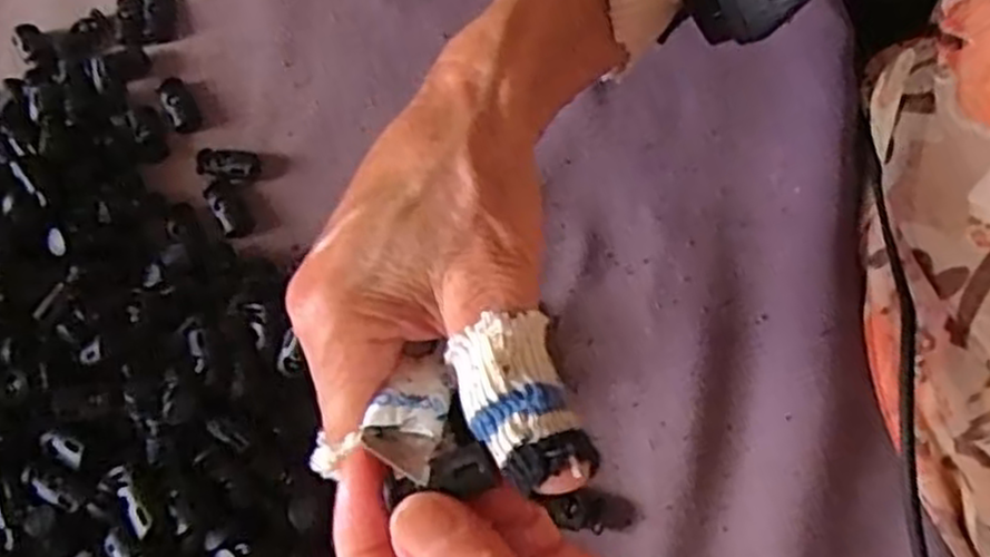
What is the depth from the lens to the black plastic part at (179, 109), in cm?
39.1
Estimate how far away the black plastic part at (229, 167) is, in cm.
38.0
